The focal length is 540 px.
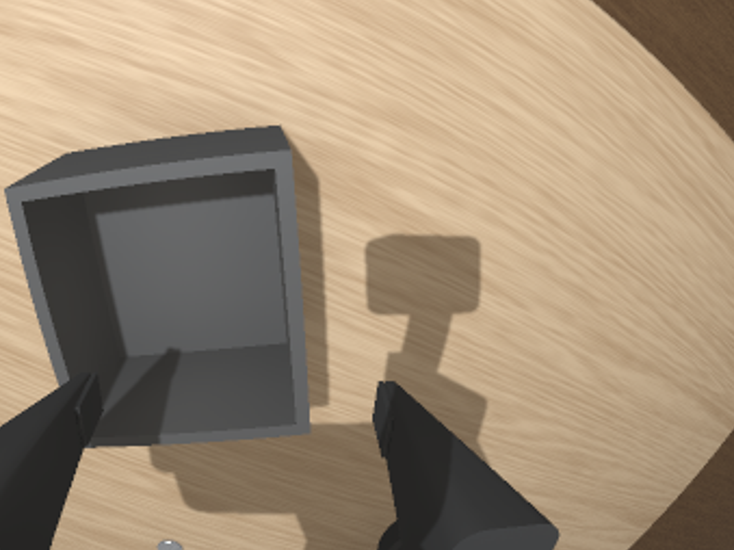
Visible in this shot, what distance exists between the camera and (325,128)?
0.788 feet

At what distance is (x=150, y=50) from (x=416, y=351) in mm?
207

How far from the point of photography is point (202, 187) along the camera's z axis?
9.27 inches

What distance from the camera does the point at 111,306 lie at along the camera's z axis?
0.813ft

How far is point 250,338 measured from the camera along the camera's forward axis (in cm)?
27.0

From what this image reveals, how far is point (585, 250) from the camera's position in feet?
0.964

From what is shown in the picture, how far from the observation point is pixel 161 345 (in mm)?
262

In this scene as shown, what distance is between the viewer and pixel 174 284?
0.251 metres

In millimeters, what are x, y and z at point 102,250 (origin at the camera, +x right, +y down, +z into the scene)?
(-127, -13, 236)

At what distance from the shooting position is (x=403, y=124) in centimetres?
24.7

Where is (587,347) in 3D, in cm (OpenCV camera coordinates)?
(14.2, 4.4, 32.2)

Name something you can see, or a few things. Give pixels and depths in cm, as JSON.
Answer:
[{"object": "bin", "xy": [172, 284], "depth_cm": 25.0}, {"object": "coin", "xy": [169, 548], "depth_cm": 32.5}]
